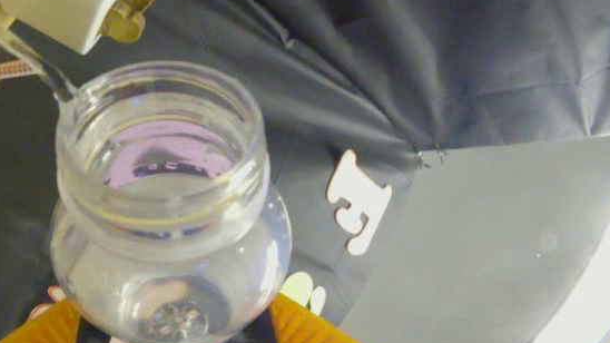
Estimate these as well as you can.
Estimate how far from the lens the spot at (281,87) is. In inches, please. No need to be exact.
About 37 inches
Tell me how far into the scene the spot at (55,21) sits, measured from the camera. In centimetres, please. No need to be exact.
About 33 centimetres
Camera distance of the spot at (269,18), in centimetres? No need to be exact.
About 93 centimetres
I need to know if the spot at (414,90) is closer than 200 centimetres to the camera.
Yep
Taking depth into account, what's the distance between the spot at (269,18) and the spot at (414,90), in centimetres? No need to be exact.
About 51 centimetres
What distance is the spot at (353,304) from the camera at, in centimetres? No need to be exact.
About 118 centimetres
